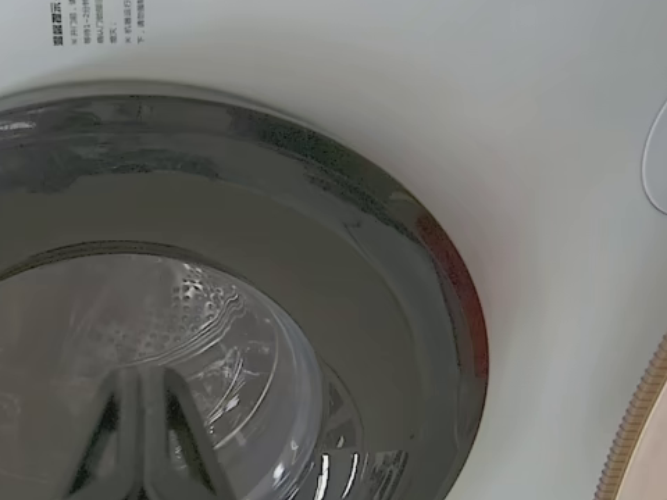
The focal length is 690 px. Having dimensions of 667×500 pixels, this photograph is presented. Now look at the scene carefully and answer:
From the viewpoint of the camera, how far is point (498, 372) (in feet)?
1.643

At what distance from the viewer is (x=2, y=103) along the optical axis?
0.961 feet

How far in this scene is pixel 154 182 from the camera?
32.5 cm

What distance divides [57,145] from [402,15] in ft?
0.592

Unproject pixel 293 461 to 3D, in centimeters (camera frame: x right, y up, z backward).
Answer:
(-2.8, -15.4, -50.1)

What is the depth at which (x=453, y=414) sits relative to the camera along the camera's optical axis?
46.8 cm

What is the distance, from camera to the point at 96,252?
0.337 metres

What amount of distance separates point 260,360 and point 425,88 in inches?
8.36

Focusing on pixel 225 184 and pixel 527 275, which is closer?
pixel 225 184

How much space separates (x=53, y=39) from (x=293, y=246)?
0.528 feet

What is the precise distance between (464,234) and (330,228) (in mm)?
102

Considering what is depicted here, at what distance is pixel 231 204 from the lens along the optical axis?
1.129 ft

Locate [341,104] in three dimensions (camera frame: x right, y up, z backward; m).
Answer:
(0.002, 0.075, -0.368)

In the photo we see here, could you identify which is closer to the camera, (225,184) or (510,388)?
(225,184)

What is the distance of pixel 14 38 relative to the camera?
0.976ft

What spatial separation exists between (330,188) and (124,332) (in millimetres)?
191

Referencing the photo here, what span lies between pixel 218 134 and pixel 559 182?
0.210 m

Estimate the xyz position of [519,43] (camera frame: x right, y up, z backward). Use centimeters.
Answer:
(9.0, 10.5, -38.6)

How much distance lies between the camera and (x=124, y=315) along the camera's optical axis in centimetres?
44.4

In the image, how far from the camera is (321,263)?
1.236ft
